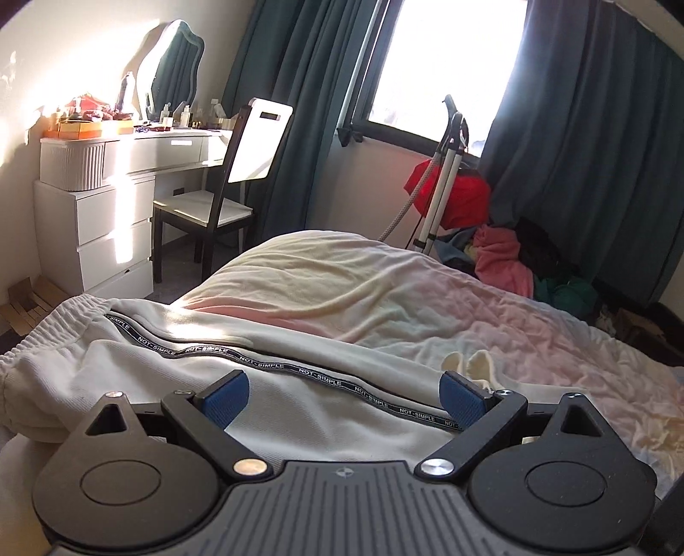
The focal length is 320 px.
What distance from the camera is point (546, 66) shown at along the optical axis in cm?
108.3

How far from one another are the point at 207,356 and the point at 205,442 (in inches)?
8.26

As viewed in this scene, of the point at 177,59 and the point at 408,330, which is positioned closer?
the point at 408,330

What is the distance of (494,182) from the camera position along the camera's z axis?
1.452m

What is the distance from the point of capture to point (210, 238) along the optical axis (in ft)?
3.953

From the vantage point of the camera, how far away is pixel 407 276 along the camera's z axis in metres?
0.572

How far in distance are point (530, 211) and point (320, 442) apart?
1.732 meters

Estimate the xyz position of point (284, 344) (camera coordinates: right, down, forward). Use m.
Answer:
(-0.058, 0.045, 0.306)

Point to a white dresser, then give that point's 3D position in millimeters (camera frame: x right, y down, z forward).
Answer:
(107, 205), at (-752, -294, 778)

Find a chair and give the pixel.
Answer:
(222,205)

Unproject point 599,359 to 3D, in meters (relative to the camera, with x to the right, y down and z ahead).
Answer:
(0.610, 0.145, 0.575)

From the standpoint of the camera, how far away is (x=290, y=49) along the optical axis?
4.577 ft

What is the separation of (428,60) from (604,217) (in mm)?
1342

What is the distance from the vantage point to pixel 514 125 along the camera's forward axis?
130.0cm

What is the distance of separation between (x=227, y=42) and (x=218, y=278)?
1738 millimetres

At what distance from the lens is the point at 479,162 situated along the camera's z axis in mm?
1427

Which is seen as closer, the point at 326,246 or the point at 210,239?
the point at 326,246

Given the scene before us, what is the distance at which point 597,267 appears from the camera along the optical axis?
1.420 m

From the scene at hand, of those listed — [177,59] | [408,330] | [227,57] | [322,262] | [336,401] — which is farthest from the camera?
[227,57]
